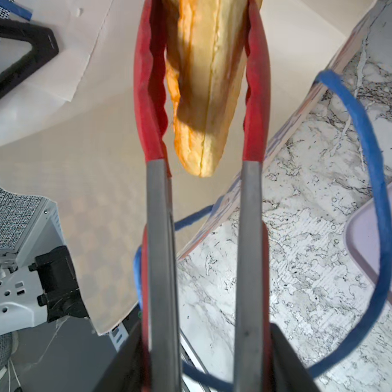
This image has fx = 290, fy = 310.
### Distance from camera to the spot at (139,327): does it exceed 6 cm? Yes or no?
yes

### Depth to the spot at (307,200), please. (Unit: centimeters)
36.3 cm

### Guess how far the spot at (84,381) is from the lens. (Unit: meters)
0.549 m

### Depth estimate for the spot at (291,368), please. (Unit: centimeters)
7.4 cm

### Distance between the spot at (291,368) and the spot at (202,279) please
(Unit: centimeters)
37.2 cm

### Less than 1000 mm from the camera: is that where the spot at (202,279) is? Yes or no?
yes

